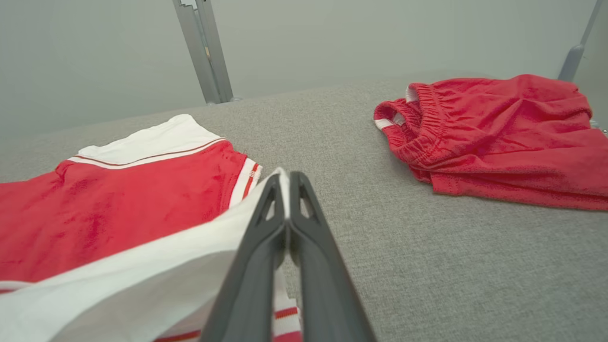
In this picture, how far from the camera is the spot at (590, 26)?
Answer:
roughly 754 mm
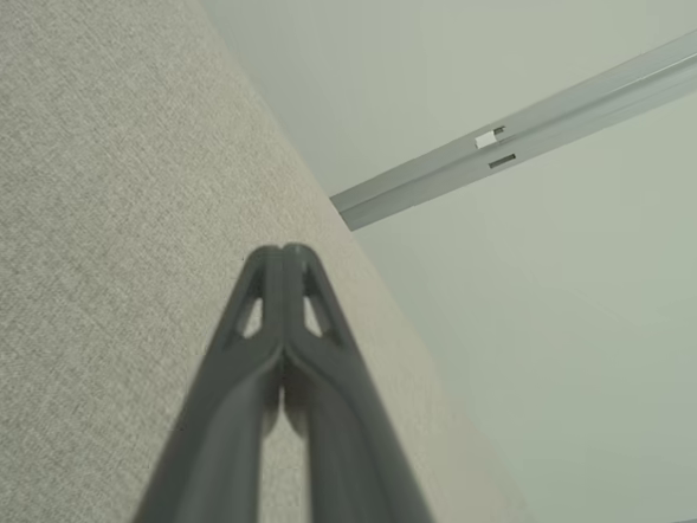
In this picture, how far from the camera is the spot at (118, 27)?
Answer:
roughly 275 mm
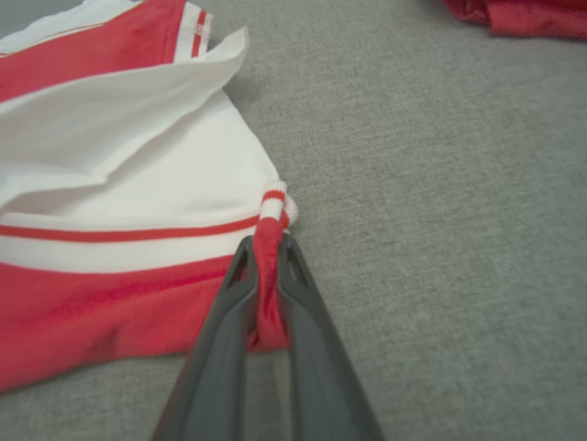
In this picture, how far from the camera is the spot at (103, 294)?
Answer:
roughly 92 mm
